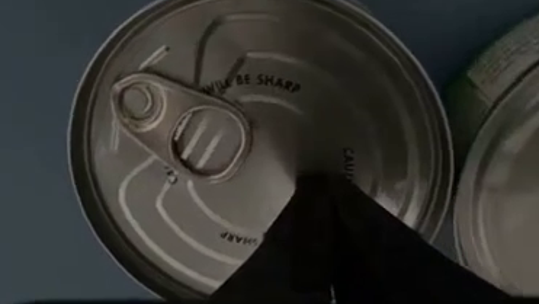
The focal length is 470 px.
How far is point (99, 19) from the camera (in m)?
0.127
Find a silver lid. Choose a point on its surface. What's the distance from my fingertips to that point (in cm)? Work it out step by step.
Where the fingertips would meet: pixel (337, 195), depth ≈ 11.0 cm
Silver lid: pixel (253, 86), depth ≈ 10.4 cm
Forward = object depth - fingertip depth = 10.4 - 11.0 = -0.6 cm
Right of the fingertips ≈ -1.9 cm
Down from the fingertips ≈ -2.5 cm
Total distance = √(forward² + right² + down²) = √((-0.6)² + (-1.9)² + (-2.5)²) = 3.2 cm
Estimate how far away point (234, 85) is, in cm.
10.4
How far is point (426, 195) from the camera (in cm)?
10.9
